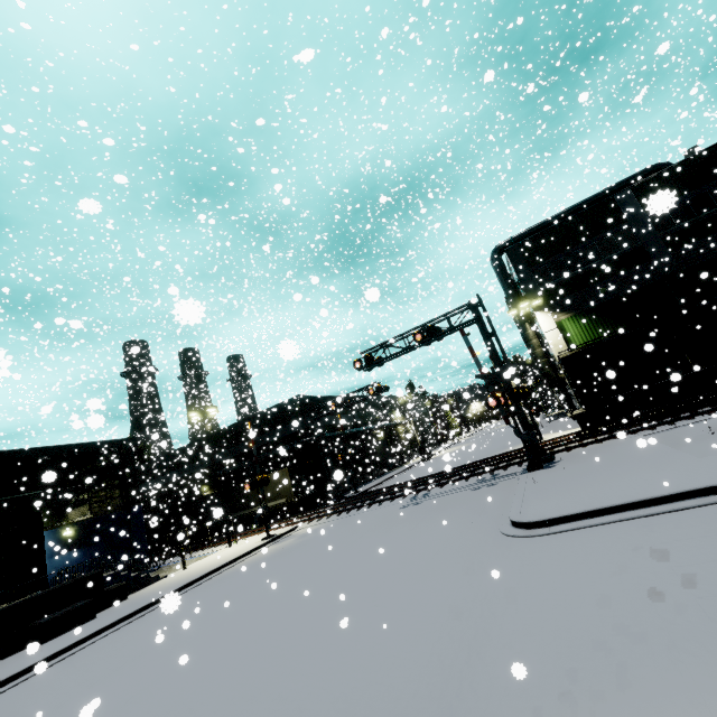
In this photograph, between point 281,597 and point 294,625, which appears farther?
point 281,597

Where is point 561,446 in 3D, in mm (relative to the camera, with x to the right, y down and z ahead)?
(11654, 5040, 20547)

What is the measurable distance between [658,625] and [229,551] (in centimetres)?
2365

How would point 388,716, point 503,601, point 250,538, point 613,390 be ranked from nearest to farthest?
point 388,716
point 503,601
point 613,390
point 250,538

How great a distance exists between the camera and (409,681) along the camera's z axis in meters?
5.28

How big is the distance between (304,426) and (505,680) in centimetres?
3285

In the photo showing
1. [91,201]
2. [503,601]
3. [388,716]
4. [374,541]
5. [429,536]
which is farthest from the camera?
[374,541]

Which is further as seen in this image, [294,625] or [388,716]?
[294,625]

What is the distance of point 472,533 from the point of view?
11227mm

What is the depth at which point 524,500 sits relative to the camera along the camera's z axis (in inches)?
474

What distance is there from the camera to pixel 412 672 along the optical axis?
5465 millimetres

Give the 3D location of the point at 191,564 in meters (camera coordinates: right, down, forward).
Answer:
(-11.16, 13.70, 23.89)

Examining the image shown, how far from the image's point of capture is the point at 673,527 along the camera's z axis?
24.2 feet

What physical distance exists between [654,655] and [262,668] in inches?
263

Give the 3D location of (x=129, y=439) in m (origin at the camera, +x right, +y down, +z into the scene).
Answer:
(-19.87, 7.04, 31.09)

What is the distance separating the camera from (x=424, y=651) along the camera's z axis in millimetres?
5918

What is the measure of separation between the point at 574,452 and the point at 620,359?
23.6ft

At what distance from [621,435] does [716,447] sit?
7510 mm

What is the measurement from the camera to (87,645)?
509 inches

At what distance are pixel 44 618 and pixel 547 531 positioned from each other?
64.9ft

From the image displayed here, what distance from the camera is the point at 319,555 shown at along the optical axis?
15117 mm

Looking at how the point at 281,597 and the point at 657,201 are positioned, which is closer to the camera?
the point at 657,201

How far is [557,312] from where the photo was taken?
27.2 meters
